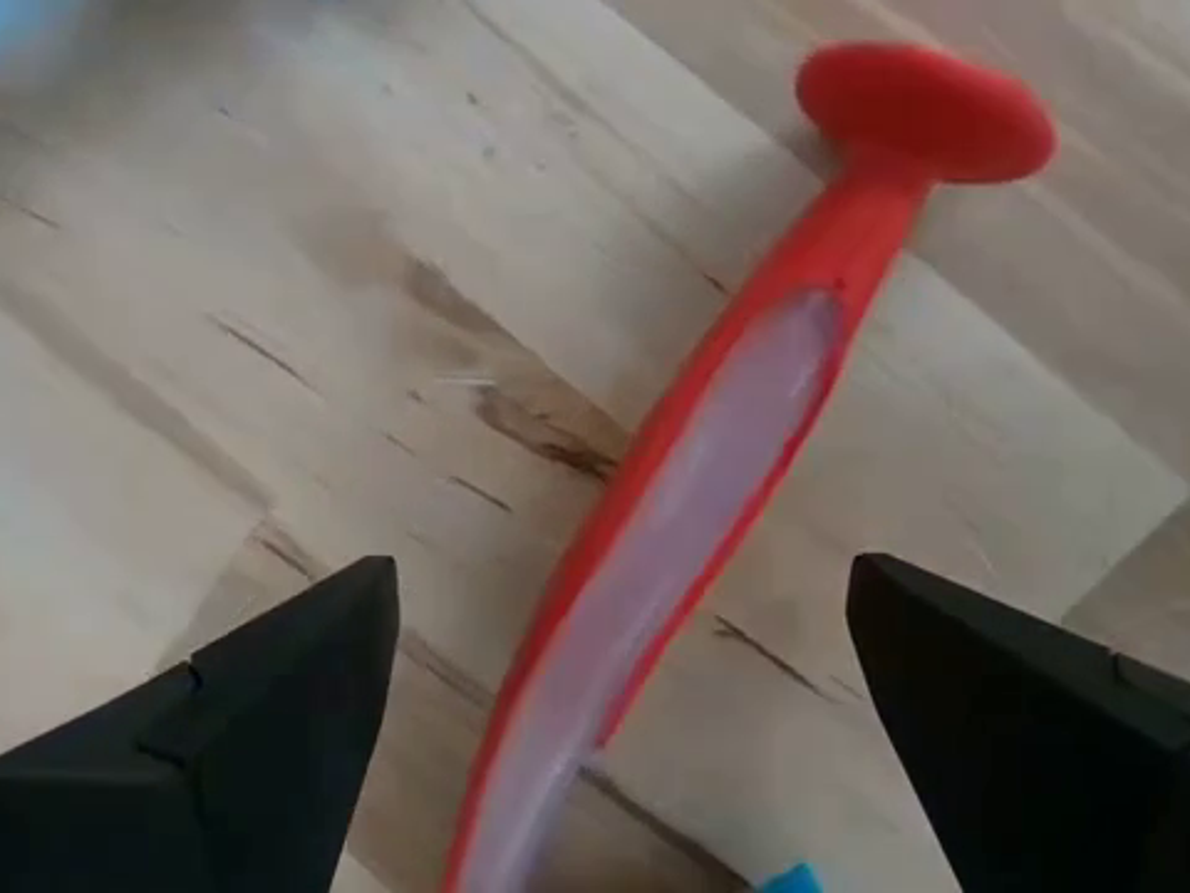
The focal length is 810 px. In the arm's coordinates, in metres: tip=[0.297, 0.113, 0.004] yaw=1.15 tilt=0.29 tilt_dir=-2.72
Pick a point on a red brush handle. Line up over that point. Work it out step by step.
Red brush handle: pixel (685, 537)
Where the gripper would land: (639, 584)
Gap right in the picture ≈ 0.007 m
Gap up in the picture ≈ 0.012 m
Picture right, in the arm's axes = (cos(yaw), sin(yaw)) = (cos(1.15), sin(1.15)) = (0.408, 0.913)
Picture up, in the arm's axes = (-sin(yaw), cos(yaw)) = (-0.913, 0.408)
Move = gap right × picture right + gap up × picture up = 0.007 × (0.408, 0.913) + 0.012 × (-0.913, 0.408) = (-0.008, 0.011) m
New position = tip + move = (0.297, 0.113) + (-0.008, 0.011) = (0.289, 0.124) m
Length of the move = √((-0.008)² + 0.011²) = 0.014 m
Lined up before moving (within 0.02 m)? 0.014 < 0.02, so yes
